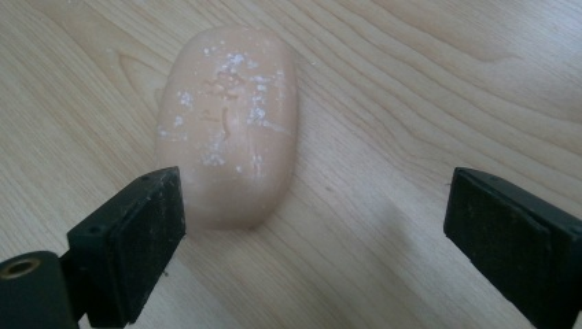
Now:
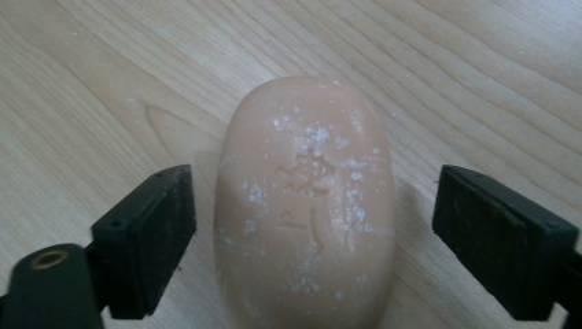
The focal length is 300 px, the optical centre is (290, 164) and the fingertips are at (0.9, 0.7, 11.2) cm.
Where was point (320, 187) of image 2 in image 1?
[232, 93]
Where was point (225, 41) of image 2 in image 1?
[187, 9]
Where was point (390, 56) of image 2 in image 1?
[315, 21]
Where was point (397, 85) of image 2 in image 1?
[318, 42]
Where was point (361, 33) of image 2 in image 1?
[294, 4]
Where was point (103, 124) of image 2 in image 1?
[85, 67]
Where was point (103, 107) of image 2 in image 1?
[86, 55]
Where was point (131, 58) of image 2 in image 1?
[112, 20]
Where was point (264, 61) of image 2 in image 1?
[215, 23]
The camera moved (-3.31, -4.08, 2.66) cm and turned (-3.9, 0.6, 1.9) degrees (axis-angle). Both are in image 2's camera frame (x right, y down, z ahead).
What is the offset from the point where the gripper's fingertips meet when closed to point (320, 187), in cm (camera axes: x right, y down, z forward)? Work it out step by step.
Same point in image 1: (232, 93)
Lens distortion: small
Corrected for the turn = (232, 93) rotated by (3.9, -0.6, -1.9) degrees = (225, 73)
Disparity in y = 73 − 187 = -114 px
Pixels from centre = 73 − 164 = -91 px
Depth = (focal length × move down − pixels from centre × move ahead) ÷ disparity = (300 × (-4.08) − (-91) × 2.66) ÷ (-114) = (-1224 − (-242.06)) ÷ (-114) = -981.94 ÷ (-114) = 8.6 cm
Right of the camera = (x − centre x) × depth ÷ focal length = (320 − 290) × 8.6 ÷ 300 = 0.9 cm
Down from the camera = (y − centre y) × depth ÷ focal length = (187 − 164) × 8.6 ÷ 300 = 0.7 cm
Offset = (right, down, depth) − fingertips = (0.9, 0.7, 8.6) − (0.9, 0.7, 11.2) = (0.0, 0.0, -2.6) cm
Between the fingers? maybe
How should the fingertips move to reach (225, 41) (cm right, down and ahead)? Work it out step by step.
Same point in image 1: (187, 9)
Lens distortion: small
Corrected for the turn = (187, 9) rotated by (3.9, -0.6, -1.9) degrees = (174, -15)
Disparity in y = -15 − 41 = -56 px
Pixels from centre = -15 − 164 = -179 px
Depth = (focal length × move down − pixels from centre × move ahead) ÷ disparity = (300 × (-4.08) − (-179) × 2.66) ÷ (-56) = (-1224 − (-476.14)) ÷ (-56) = -747.86 ÷ (-56) = 13.4 cm
Right of the camera = (x − centre x) × depth ÷ focal length = (225 − 290) × 13.4 ÷ 300 = -2.9 cm
Down from the camera = (y − centre y) × depth ÷ focal length = (41 − 164) × 13.4 ÷ 300 = -5.5 cm
Offset = (right, down, depth) − fingertips = (-2.9, -5.5, 13.4) − (0.9, 0.7, 11.2) = (-3.8, -6.2, 2.2) cm
Between the fingers? no
